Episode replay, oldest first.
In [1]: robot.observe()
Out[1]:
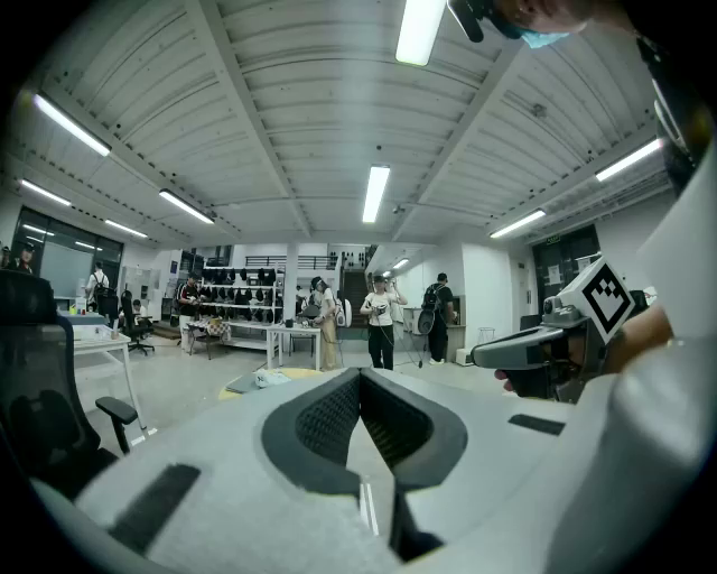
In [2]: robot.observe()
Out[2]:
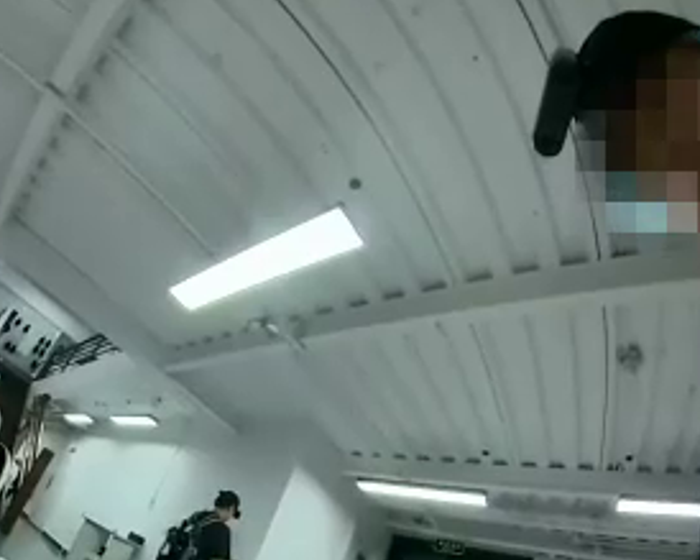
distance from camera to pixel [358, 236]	6 ft
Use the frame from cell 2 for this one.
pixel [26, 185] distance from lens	8 ft
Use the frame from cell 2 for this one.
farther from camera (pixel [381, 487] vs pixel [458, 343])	Pixel [381, 487]
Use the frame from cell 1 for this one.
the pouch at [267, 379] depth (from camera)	2 ft
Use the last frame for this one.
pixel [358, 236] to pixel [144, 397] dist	12 ft
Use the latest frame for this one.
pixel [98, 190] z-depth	8 ft
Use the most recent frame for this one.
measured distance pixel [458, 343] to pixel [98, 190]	8 ft
